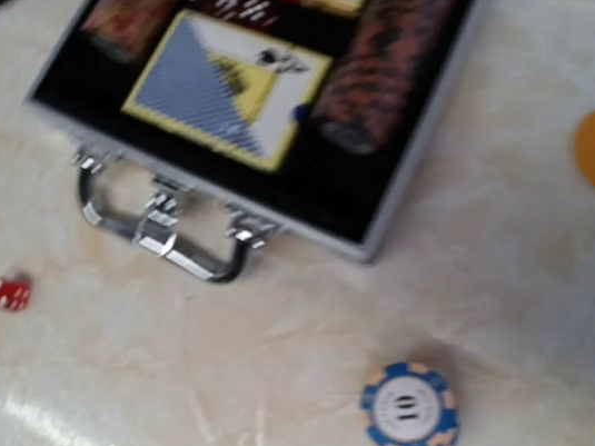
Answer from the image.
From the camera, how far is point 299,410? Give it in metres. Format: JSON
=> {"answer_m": 0.263}
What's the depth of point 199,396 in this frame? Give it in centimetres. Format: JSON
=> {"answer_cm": 27.2}
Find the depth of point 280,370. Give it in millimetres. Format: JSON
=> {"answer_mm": 269}
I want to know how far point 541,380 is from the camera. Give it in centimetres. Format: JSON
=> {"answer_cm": 25.0}
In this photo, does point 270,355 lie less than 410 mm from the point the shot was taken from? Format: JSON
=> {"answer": true}
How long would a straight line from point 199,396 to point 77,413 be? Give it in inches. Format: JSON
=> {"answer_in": 2.7}
